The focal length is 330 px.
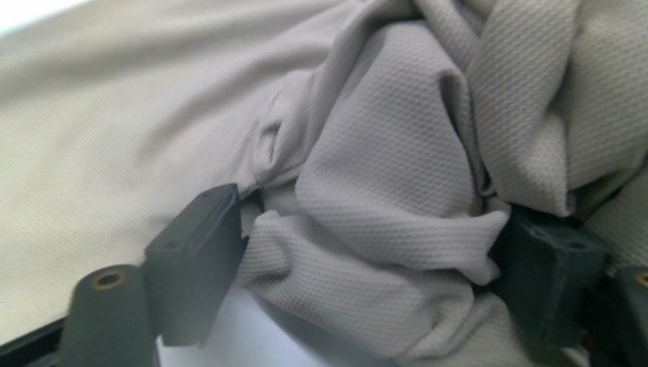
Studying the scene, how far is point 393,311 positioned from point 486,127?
0.146 ft

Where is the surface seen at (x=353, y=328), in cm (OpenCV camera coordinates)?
(0.7, 3.2, 7.4)

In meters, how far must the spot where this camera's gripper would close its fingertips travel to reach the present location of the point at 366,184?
0.036

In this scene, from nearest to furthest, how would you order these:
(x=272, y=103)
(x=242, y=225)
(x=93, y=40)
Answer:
1. (x=242, y=225)
2. (x=272, y=103)
3. (x=93, y=40)

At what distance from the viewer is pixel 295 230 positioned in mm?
81

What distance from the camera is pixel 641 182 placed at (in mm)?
66

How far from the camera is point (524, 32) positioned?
6.2cm

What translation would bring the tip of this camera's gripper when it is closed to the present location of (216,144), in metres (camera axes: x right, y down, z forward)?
(-0.046, -0.020, 0.004)

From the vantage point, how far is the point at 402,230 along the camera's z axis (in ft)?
0.234

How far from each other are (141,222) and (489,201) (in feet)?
0.310

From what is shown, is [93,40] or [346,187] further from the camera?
[93,40]

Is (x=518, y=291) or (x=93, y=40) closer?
(x=518, y=291)

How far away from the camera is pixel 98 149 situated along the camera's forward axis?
0.375ft

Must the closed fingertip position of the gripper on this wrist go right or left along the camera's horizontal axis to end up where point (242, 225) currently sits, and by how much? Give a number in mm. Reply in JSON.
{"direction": "left", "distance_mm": 32}

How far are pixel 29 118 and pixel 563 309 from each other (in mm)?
195

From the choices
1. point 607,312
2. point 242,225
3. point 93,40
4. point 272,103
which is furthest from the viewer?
point 93,40

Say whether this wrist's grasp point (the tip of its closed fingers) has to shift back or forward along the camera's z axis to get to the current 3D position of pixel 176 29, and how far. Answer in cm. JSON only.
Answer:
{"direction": "forward", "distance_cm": 5.1}

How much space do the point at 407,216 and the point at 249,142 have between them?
63 millimetres

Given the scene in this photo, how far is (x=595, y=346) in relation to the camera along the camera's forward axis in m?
0.061

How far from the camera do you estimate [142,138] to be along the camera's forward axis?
0.116 m

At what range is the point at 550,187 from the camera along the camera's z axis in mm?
68

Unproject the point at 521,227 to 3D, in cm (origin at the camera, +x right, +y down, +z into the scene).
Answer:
(4.3, 1.0, 7.2)

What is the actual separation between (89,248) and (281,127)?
0.063m

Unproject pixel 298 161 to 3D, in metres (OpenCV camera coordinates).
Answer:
(-0.007, -0.006, 0.096)

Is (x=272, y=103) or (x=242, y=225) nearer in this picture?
(x=242, y=225)

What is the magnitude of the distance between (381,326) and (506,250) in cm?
3.4

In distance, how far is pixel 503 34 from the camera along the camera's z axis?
2.47 inches
